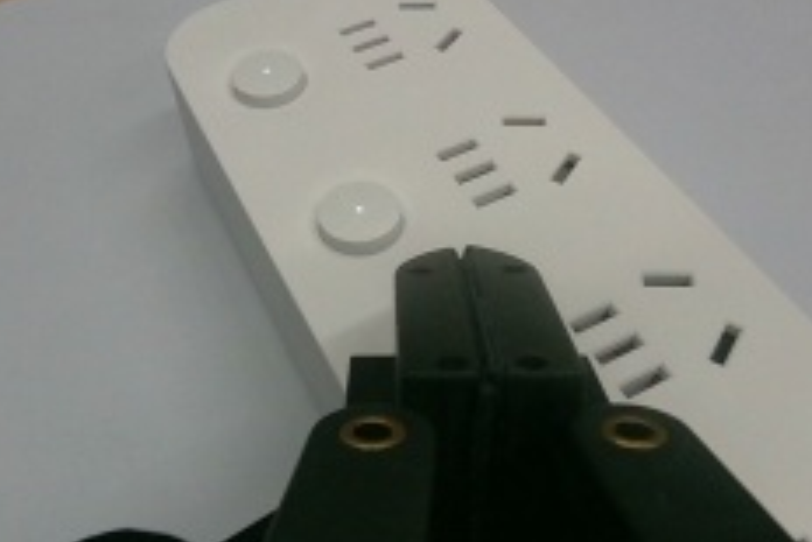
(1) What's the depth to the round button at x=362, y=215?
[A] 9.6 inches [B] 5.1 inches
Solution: [B]
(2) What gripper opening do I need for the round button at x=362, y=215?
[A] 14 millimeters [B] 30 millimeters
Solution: [A]
